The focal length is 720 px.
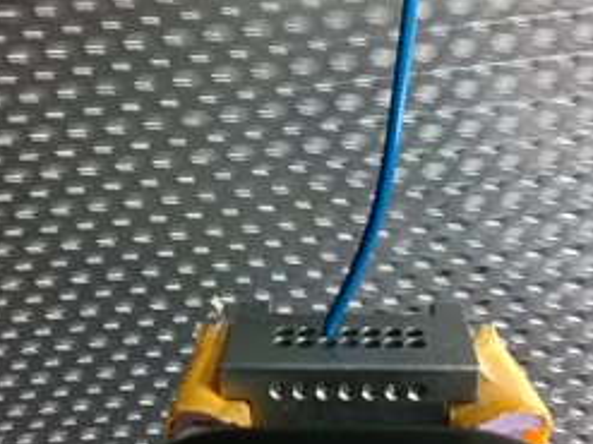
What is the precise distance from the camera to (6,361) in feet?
1.417

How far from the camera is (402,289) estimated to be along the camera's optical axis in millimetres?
399

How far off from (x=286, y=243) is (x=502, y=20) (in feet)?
0.522

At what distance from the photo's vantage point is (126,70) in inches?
14.76

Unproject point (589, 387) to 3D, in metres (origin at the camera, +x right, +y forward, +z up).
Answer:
(0.170, 0.408, -0.096)

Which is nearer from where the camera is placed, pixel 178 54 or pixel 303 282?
pixel 178 54

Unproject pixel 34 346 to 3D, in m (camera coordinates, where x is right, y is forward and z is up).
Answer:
(-0.152, 0.431, -0.073)

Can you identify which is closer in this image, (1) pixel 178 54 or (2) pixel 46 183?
(1) pixel 178 54

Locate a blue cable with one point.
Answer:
[385,166]

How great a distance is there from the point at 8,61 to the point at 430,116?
21.5 cm

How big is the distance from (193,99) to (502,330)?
8.32 inches

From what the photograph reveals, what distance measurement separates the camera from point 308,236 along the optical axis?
1.296 ft

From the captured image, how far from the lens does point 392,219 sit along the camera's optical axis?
15.23 inches

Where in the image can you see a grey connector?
[349, 361]

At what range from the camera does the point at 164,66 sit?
1.221 feet

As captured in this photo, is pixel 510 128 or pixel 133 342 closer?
pixel 510 128

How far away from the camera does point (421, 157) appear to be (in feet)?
1.236

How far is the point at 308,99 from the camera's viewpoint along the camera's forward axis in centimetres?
37.2

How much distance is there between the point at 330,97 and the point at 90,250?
15.7 centimetres
